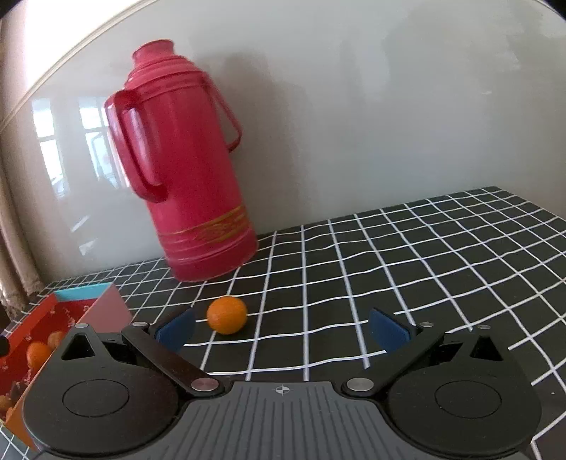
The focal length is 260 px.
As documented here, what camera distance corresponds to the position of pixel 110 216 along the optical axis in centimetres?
48.2

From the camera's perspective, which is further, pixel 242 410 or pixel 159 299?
pixel 159 299

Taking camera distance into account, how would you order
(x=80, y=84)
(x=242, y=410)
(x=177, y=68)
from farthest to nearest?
(x=80, y=84) → (x=177, y=68) → (x=242, y=410)

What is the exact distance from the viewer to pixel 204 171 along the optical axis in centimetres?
31.6

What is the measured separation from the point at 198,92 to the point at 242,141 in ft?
0.450

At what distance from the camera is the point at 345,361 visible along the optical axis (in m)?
0.179

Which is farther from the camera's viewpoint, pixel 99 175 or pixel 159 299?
pixel 99 175

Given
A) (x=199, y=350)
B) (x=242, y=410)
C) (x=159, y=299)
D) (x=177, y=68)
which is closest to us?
(x=242, y=410)

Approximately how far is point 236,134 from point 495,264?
396 mm

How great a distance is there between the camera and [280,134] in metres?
0.410

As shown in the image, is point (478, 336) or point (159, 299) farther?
point (159, 299)

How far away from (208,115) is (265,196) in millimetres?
179

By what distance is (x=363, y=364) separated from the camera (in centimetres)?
17.1

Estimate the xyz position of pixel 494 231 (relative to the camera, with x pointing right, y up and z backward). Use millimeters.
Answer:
(279, 16, -263)

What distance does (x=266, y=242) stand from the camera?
417 mm

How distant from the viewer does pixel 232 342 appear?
0.228 metres

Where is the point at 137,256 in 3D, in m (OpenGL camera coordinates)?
(-0.310, -0.028, -0.513)

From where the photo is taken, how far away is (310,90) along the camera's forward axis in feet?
1.242

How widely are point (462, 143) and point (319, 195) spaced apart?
299 millimetres

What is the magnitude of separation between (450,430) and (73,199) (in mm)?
694

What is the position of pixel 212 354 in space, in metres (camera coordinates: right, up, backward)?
(-0.061, -0.099, -0.217)

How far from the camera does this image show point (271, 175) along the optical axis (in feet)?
1.430

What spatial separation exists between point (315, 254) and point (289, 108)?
241 mm
